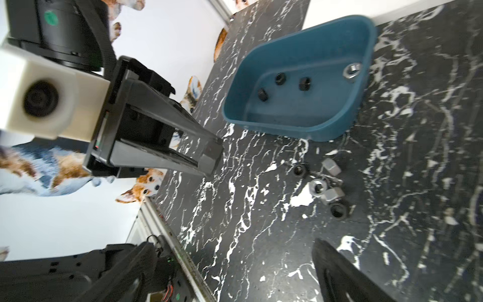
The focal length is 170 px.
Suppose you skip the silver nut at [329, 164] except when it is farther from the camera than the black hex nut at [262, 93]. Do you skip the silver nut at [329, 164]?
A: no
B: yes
B: yes
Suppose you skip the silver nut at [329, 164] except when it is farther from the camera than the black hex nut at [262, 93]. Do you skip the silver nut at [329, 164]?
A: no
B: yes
B: yes
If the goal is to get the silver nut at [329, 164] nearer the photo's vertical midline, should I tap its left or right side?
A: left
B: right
B: right
